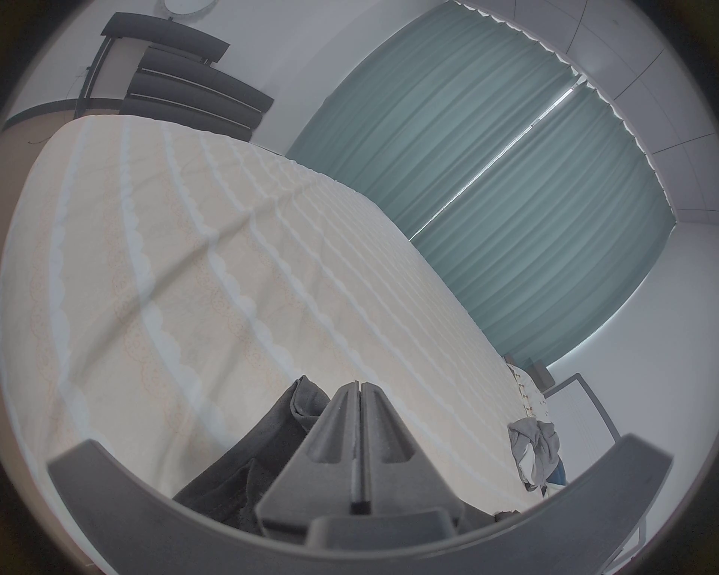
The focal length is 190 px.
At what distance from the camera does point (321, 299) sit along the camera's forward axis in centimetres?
24.6

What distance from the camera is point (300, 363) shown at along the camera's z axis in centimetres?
16.9

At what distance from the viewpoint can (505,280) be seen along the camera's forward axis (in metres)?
1.30

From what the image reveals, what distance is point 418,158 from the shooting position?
4.427 ft

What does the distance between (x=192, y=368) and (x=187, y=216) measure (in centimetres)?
16.2

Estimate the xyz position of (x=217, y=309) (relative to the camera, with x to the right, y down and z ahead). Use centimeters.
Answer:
(-12.0, 1.9, 14.3)

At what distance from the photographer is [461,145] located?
3.887ft

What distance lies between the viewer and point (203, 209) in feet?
0.60

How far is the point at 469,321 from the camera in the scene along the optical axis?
100.1 cm

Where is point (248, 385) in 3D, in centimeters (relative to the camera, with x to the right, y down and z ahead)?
(-8.4, 7.4, 12.5)

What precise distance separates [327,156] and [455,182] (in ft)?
3.98

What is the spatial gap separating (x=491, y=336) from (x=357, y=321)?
5.459ft

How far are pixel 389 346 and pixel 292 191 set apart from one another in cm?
37.8

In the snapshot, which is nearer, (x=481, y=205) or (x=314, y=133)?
(x=481, y=205)

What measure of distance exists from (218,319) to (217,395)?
0.06m

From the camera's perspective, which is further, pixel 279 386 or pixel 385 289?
pixel 385 289

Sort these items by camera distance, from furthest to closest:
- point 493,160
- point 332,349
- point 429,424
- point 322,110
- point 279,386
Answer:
point 322,110
point 493,160
point 429,424
point 332,349
point 279,386

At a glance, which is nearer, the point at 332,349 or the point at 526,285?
the point at 332,349

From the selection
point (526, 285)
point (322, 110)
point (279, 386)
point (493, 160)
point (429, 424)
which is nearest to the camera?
point (279, 386)

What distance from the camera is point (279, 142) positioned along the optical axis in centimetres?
161.8

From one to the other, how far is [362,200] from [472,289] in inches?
43.22

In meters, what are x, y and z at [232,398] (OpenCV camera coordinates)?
(-0.089, 0.078, 0.111)

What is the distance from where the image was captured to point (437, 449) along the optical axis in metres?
0.20
